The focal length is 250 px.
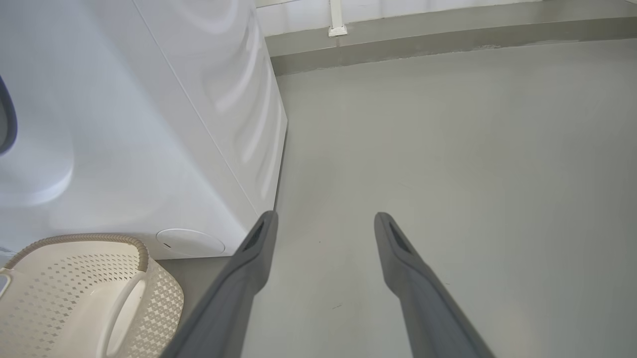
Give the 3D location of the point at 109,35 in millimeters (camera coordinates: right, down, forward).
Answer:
(-147, -101, 161)

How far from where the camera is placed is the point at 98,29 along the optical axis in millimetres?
154

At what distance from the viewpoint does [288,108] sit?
732 mm

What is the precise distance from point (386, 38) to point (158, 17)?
29.81 inches

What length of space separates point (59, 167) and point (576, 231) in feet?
2.348

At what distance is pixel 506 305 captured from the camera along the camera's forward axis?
0.315 meters

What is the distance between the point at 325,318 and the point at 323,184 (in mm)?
253

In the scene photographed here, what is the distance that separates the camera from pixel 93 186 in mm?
276

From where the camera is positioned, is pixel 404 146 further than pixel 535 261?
Yes

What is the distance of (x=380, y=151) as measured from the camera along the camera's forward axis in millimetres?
550

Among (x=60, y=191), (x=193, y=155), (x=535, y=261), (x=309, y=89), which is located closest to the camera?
(x=193, y=155)

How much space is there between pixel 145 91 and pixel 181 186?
117mm

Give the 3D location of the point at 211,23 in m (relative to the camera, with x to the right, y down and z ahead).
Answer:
(-0.134, -0.194, 0.294)

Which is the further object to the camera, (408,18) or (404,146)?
(408,18)

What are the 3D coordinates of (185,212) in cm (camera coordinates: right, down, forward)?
(-17.5, 4.3, 31.4)

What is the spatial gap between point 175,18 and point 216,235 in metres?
0.279

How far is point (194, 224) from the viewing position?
1.115 feet

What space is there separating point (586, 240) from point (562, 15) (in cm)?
84.8

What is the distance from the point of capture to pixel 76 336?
397mm

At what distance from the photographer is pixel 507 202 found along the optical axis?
41.3 centimetres

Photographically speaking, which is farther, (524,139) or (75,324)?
(524,139)

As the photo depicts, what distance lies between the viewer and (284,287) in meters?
0.388

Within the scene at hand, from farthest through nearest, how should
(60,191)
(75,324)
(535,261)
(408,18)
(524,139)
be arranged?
(408,18), (524,139), (75,324), (535,261), (60,191)
